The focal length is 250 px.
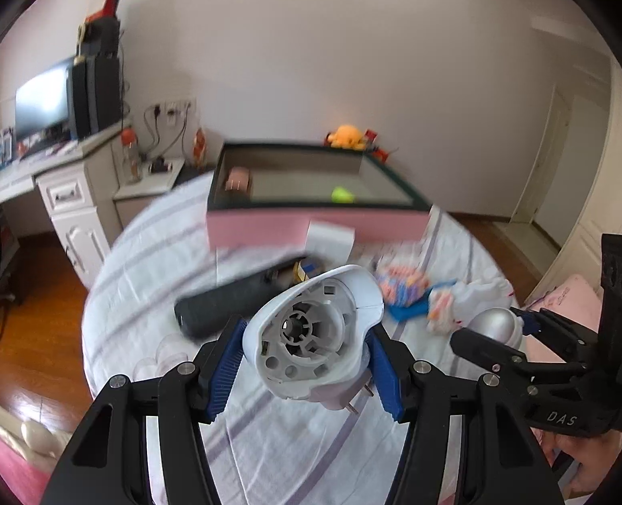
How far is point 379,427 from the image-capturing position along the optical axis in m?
0.14

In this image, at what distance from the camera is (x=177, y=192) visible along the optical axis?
34.6 centimetres

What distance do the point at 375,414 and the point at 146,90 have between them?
4.815 ft

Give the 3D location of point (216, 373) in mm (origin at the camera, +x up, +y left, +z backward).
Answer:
(-39, 31, -70)

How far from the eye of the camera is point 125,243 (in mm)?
241

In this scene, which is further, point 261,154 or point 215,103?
point 215,103

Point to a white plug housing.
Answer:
[320,325]

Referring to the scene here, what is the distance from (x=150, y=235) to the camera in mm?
257

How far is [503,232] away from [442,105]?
5.619 ft

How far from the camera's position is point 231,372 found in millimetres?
84

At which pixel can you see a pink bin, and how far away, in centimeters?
(267, 228), 26.0 centimeters

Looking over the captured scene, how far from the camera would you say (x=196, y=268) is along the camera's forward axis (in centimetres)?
23.1

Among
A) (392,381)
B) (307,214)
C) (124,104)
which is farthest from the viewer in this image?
(124,104)

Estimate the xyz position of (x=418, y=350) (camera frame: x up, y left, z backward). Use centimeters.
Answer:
(-8.7, -9.7, -19.5)

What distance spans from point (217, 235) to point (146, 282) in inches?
3.57

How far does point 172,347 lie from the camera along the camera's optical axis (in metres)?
0.16

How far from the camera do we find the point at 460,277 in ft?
0.93

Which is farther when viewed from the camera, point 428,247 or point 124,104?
point 124,104

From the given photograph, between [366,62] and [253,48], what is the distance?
0.62 meters
